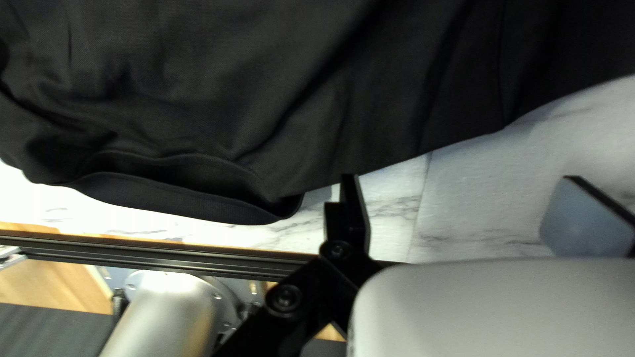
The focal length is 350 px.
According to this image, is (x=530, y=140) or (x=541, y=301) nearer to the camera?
(x=541, y=301)

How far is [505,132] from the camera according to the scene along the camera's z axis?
0.21 meters

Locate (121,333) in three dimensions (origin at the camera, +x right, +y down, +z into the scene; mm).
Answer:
(-172, 141, 323)

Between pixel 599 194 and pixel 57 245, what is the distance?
16.97 inches

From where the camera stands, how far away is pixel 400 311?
0.228 feet

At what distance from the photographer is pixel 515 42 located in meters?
0.17

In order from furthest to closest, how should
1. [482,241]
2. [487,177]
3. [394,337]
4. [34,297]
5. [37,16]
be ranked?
[34,297], [482,241], [487,177], [37,16], [394,337]

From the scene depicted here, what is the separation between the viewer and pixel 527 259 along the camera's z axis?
8.0cm

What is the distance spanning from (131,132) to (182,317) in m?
0.18

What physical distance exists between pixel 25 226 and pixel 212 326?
0.21m

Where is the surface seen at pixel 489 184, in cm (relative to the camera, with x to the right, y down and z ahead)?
(12.6, 0.3, 24.0)

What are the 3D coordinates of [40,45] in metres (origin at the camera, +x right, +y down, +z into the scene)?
(-0.154, -0.078, 0.201)

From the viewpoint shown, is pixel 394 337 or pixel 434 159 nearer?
pixel 394 337

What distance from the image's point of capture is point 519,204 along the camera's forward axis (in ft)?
0.81

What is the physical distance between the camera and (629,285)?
7.3 centimetres

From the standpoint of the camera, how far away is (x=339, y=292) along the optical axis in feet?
0.33

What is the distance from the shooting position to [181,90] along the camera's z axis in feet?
0.69

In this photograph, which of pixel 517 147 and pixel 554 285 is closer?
pixel 554 285

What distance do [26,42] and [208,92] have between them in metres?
0.11

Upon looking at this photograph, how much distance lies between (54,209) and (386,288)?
354 mm

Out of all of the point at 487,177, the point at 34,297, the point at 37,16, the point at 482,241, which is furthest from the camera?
the point at 34,297

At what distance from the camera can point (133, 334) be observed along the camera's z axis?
315 millimetres

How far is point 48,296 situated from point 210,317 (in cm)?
26.4
